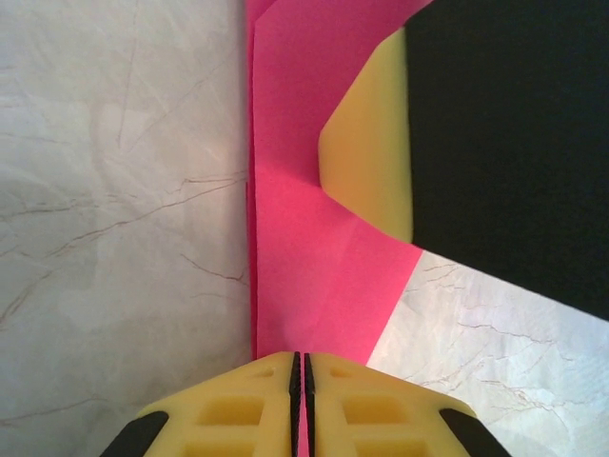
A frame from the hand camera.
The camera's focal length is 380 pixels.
(1) Which way, and how far, should the hand shift sideways to be centered on the paper at (314, 267)? Tell me briefly.
Solution: Estimate: 0.4 cm right.
(2) Advance the TCP 4 cm along its approach direction: would it remain short of the paper at (314, 267)?
Solution: no
